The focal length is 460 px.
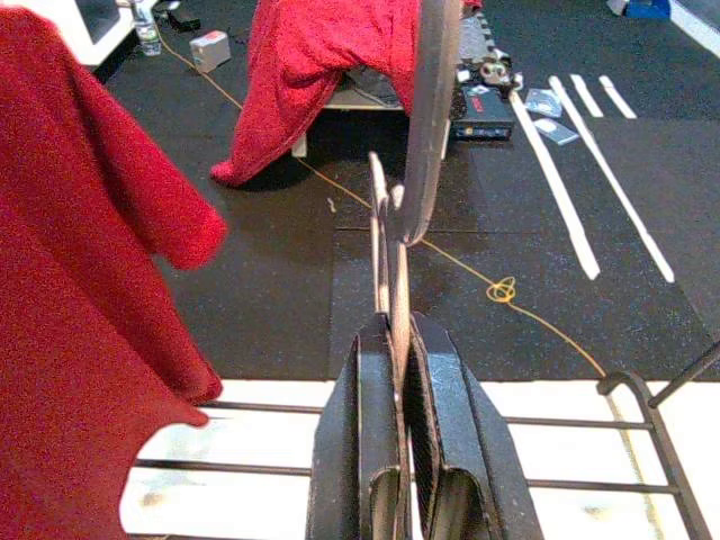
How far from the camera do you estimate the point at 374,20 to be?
1053 mm

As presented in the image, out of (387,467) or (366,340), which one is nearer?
(387,467)

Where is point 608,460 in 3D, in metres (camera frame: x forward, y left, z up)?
(0.884, -0.483, -0.383)

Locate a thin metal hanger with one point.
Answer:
[385,259]

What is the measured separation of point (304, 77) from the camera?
1.05m

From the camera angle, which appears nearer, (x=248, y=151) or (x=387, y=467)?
(x=387, y=467)

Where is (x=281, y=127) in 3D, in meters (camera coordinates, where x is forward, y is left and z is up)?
(1.145, 0.199, 0.346)

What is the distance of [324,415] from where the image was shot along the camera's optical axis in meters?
0.08

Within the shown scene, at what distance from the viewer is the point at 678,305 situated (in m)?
1.13

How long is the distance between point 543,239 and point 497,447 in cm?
127.2

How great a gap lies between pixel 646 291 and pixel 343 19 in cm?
100.3

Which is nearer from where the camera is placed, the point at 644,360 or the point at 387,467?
the point at 387,467

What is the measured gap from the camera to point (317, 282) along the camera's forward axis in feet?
3.67

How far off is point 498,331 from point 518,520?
1039 mm

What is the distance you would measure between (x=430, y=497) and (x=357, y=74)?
133.9cm

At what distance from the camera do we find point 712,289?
1.17 meters

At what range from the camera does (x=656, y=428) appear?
2.716 feet

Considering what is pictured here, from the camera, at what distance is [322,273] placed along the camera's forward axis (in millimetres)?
1136
